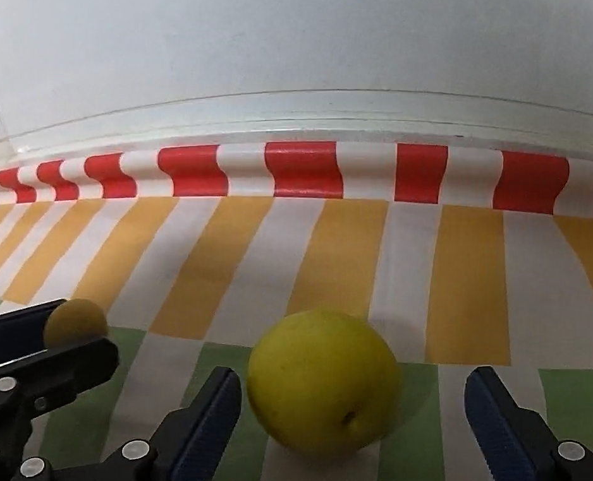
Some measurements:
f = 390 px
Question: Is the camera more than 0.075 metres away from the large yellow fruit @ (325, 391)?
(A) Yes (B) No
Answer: (A) Yes

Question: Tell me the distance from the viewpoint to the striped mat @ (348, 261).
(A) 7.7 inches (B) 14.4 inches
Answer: (A) 7.7 inches

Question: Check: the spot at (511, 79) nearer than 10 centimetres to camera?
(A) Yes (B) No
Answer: (B) No

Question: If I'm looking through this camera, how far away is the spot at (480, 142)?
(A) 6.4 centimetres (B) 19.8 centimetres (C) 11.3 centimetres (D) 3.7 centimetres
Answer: (B) 19.8 centimetres

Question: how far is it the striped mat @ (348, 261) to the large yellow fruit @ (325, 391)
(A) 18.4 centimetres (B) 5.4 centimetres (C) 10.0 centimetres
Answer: (C) 10.0 centimetres

